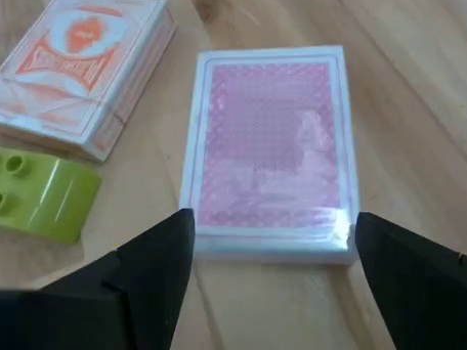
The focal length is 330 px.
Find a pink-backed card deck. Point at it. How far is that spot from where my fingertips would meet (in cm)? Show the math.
Where the fingertips would meet: at (277, 223), depth ≈ 10.9 cm
Pink-backed card deck: at (269, 144), depth ≈ 13.0 cm
Forward = object depth - fingertip depth = 13.0 - 10.9 = 2.1 cm
Right of the fingertips ≈ -0.1 cm
Down from the fingertips ≈ -2.7 cm
Distance = √(forward² + right² + down²) = √(2.1² + (-0.1)² + (-2.7)²) = 3.4 cm
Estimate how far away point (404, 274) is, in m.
0.08
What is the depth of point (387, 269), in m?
0.09
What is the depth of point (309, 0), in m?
0.19
